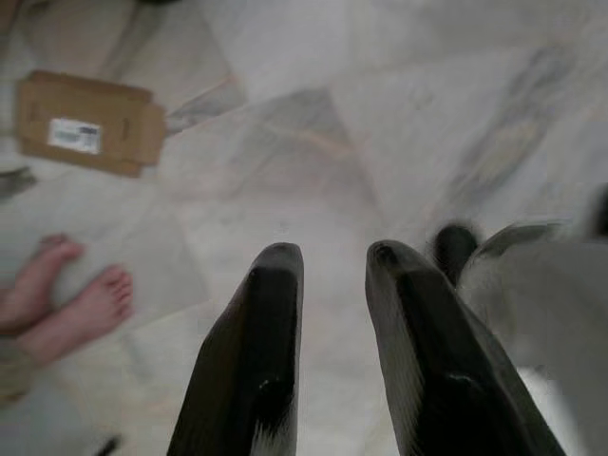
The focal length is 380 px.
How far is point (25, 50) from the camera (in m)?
0.798
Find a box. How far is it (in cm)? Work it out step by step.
Pixel: (85, 124)
Endpoints: (81, 164), (97, 81)
Span in pixels = √((97 − 81)² + (164 − 81)²) = 85 px
Physical span ≈ 16.3 cm
Depth = focal length × physical span / span in pixels = 380 × 16.3 / 85 = 72.9 cm
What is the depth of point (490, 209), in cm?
57.8
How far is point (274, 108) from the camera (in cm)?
62.6
